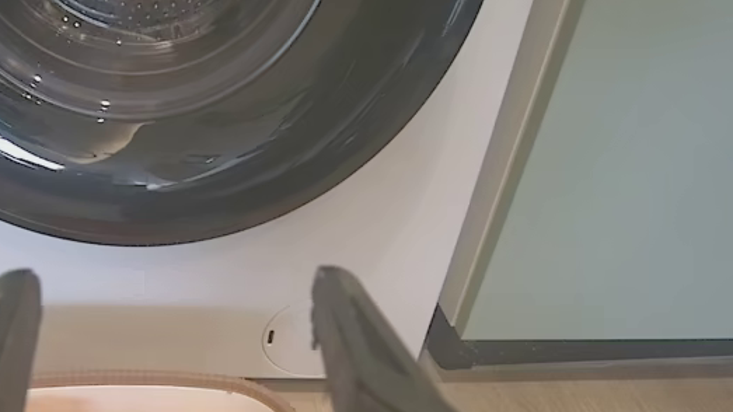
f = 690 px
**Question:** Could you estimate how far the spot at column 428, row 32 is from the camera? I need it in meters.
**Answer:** Approximately 0.486 meters

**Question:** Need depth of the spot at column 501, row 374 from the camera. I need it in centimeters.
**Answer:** Approximately 84.5 centimeters

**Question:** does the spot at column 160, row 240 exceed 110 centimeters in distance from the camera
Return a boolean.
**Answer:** False

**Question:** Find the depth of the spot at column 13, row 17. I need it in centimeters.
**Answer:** Approximately 46.8 centimeters

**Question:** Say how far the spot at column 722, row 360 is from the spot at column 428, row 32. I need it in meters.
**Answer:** Approximately 0.671 meters

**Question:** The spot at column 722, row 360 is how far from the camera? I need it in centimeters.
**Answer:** Approximately 94.6 centimeters

